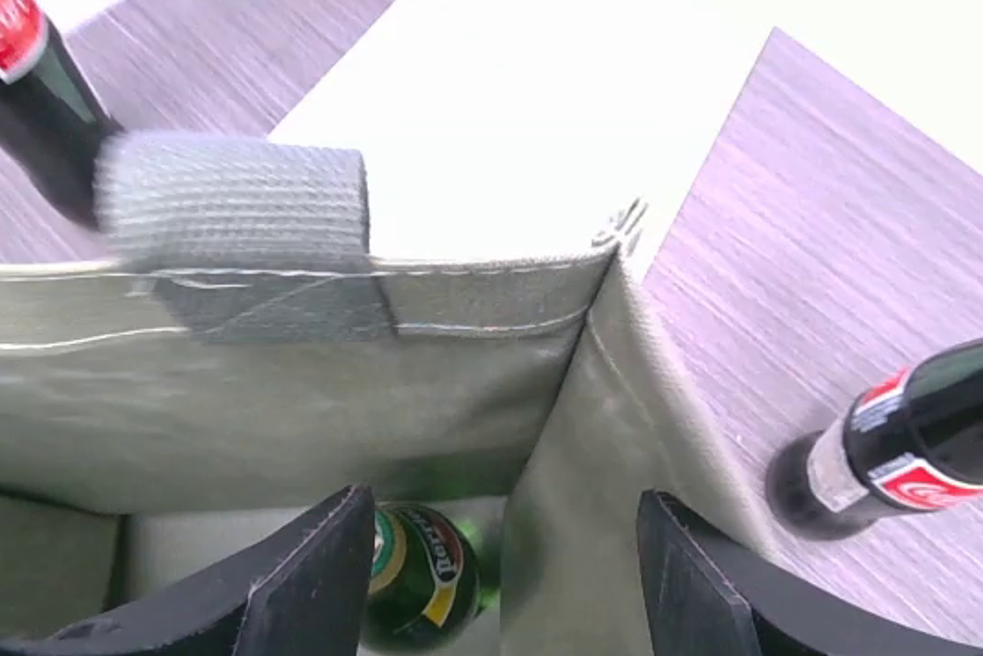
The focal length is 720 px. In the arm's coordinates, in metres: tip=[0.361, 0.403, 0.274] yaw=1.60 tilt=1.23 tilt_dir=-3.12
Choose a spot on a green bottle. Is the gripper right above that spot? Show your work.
Green bottle: at (427, 587)
Going straight down, the gripper lands at: (498, 618)
Offset right in the picture ~ -0.026 m
Offset up in the picture ~ 0.000 m
Picture right, in the arm's axes = (cos(yaw), sin(yaw)) = (cos(1.60), sin(1.60)) = (-0.029, 1.000)
Picture up, in the arm's axes = (-sin(yaw), cos(yaw)) = (-1.000, -0.029)
Move = offset right * picture right + offset up * picture up = -0.026 * (-0.029, 1.000) + 0.000 * (-1.000, -0.029) = (0.001, -0.026) m
New position = tip + move = (0.361, 0.403) + (0.001, -0.026) = (0.362, 0.377) m
Distance to move = sqrt(0.001**2 + (-0.026)**2) = 0.026 m
Lined up (within 0.02 m)? 0.026 >= 0.02, so no
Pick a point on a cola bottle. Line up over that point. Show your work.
Cola bottle: at (958, 423)
Going straight down, the gripper lands at: (498, 618)
Offset right in the picture ~ 0.162 m
Offset up in the picture ~ 0.053 m
Picture right, in the arm's axes = (cos(yaw), sin(yaw)) = (cos(1.60), sin(1.60)) = (-0.029, 1.000)
Picture up, in the arm's axes = (-sin(yaw), cos(yaw)) = (-1.000, -0.029)
Move = offset right * picture right + offset up * picture up = 0.162 * (-0.029, 1.000) + 0.053 * (-1.000, -0.029) = (-0.058, 0.160) m
New position = tip + move = (0.361, 0.403) + (-0.058, 0.160) = (0.303, 0.563) m
Distance to move = sqrt((-0.058)**2 + 0.160**2) = 0.170 m
Lined up before the move (within 0.02 m)? 0.170 >= 0.02, so no
